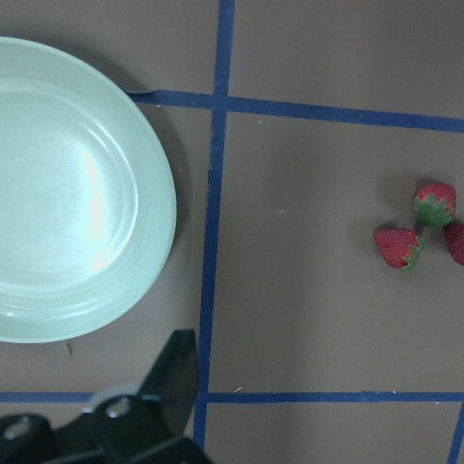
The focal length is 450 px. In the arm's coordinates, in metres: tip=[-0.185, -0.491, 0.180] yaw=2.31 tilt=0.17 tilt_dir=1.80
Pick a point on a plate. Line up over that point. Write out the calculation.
Plate: pixel (79, 208)
Spot straight below the gripper: (282, 212)
Error right in the picture ~ -0.139 m
Error up in the picture ~ 0.012 m
Picture right, in the arm's axes = (cos(yaw), sin(yaw)) = (cos(2.31), sin(2.31)) = (-0.674, 0.739)
Picture up, in the arm's axes = (-sin(yaw), cos(yaw)) = (-0.739, -0.674)
Move = error right * picture right + error up * picture up = -0.139 * (-0.674, 0.739) + 0.012 * (-0.739, -0.674) = (0.085, -0.111) m
Goal = tip + move = (-0.185, -0.491) + (0.085, -0.111) = (-0.100, -0.602) m
Length of the move = sqrt(0.085**2 + (-0.111)**2) = 0.140 m
Lined up already (within 0.02 m)? 0.140 >= 0.02, so no
